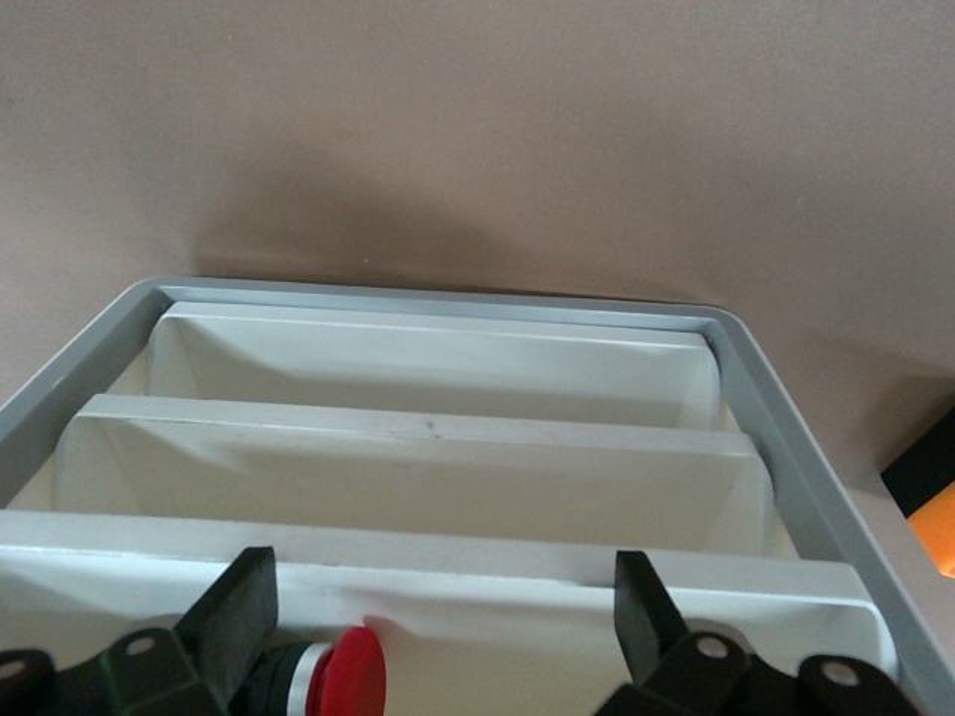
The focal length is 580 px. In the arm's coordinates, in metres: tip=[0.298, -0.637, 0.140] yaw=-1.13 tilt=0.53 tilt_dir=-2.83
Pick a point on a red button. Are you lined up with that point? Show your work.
Red button: at (354, 679)
Going straight down, the gripper lands at: (445, 582)
Offset right in the picture ≈ -0.020 m
Offset up in the picture ≈ -0.006 m
Picture right, in the arm's axes = (cos(yaw), sin(yaw)) = (cos(-1.13), sin(-1.13)) = (0.427, -0.904)
Picture up, in the arm's axes = (-sin(yaw), cos(yaw)) = (0.904, 0.427)
Move = offset right × picture right + offset up × picture up = -0.020 × (0.427, -0.904) + (-0.006) × (0.904, 0.427) = (-0.014, 0.016) m
Goal = tip + move = (0.298, -0.637) + (-0.014, 0.016) = (0.284, -0.621) m
Distance to move = √((-0.014)² + 0.016²) = 0.021 m
Lined up (within 0.02 m)? 0.021 ≥ 0.02, so no
